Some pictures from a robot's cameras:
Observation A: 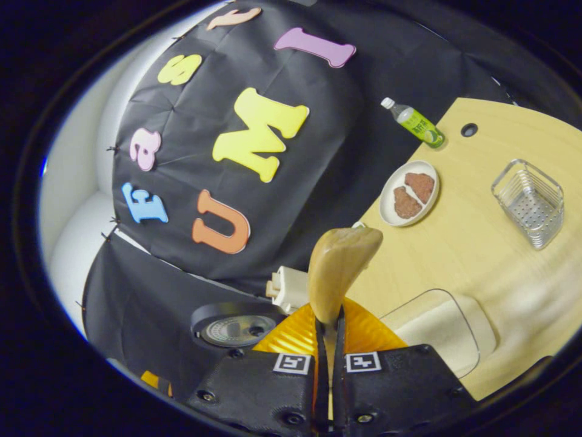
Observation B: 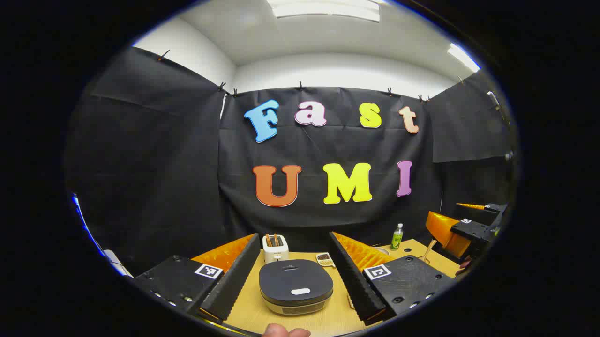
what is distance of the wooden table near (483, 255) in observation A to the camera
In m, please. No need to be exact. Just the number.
0.20
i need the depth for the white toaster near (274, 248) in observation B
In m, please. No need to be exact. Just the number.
0.57
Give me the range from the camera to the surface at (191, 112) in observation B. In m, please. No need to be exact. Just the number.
0.64
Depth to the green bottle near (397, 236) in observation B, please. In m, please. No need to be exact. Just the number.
0.62
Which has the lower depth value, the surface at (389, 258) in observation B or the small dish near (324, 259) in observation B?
surface at (389, 258) in observation B
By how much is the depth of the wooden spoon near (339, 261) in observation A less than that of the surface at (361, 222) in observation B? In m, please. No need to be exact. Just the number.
0.78
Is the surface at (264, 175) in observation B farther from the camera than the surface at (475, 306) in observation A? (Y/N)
Y.
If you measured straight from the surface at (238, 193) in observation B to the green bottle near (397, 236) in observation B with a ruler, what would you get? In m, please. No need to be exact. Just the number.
1.01
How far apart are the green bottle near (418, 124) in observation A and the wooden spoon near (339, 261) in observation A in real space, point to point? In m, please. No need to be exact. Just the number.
0.48
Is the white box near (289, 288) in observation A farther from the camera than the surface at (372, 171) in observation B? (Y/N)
N.
